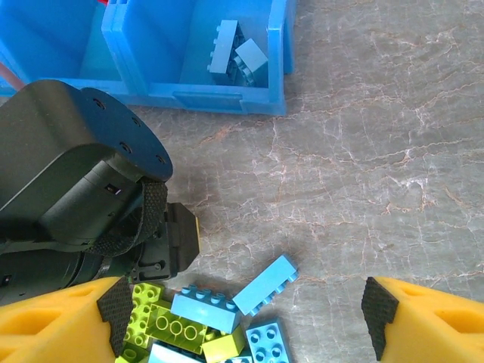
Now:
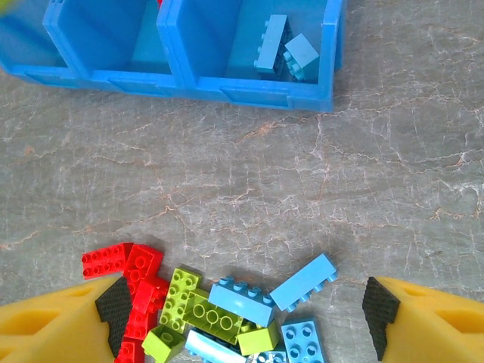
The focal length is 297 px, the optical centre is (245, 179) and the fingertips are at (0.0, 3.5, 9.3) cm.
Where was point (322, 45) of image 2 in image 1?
[269, 50]
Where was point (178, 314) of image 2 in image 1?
[140, 328]
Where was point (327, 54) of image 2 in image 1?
[275, 58]
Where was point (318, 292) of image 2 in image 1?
[280, 293]
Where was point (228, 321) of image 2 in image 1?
[193, 330]
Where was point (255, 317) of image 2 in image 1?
[218, 324]
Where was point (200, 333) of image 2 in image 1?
[164, 345]
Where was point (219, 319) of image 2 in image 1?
[183, 329]
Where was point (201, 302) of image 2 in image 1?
[164, 313]
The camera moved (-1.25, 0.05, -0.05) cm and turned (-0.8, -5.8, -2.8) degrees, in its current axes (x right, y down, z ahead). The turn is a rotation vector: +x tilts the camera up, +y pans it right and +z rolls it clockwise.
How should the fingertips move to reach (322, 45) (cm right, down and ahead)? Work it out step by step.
Same point in image 1: (269, 50)
Lens distortion: small
With the camera's turn undone = (269, 50) rotated by (0.8, 5.8, 2.8) degrees = (306, 45)
Disparity in x = 306 - 322 = -16 px
Pixels from centre = 306 - 245 = 61 px
Depth = (focal length × move right - pixels from centre × move ahead) / disparity = (297 × (-1.25) - 61 × (-0.05)) / (-16) = (-371.25 - (-3.05)) / (-16) = -368.2 / (-16) = 23.0 cm
Right of the camera = (x - centre x) × depth / focal length = (322 - 245) × 23.0 / 297 = 6.0 cm
Down from the camera = (y - centre y) × depth / focal length = (45 - 179) × 23.0 / 297 = -10.4 cm
From the fingertips = (right, down, depth) - fingertips = (6.0, -10.4, 23.0) - (0.0, 3.5, 9.3) = (6.0, -13.9, 13.7) cm
Between the fingers? no
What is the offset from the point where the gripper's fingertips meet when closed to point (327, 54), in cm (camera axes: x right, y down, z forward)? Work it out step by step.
Same point in image 1: (275, 58)
Lens distortion: small
With the camera's turn undone = (275, 58) rotated by (0.8, 5.8, 2.8) degrees = (312, 53)
Disparity in x = 312 - 327 = -15 px
Pixels from centre = 312 - 245 = 67 px
Depth = (focal length × move right - pixels from centre × move ahead) / disparity = (297 × (-1.25) - 67 × (-0.05)) / (-15) = (-371.25 - (-3.35)) / (-15) = -367.9 / (-15) = 24.5 cm
Right of the camera = (x - centre x) × depth / focal length = (327 - 245) × 24.5 / 297 = 6.8 cm
Down from the camera = (y - centre y) × depth / focal length = (54 - 179) × 24.5 / 297 = -10.3 cm
From the fingertips = (right, down, depth) - fingertips = (6.8, -10.3, 24.5) - (0.0, 3.5, 9.3) = (6.8, -13.8, 15.2) cm
Between the fingers? no
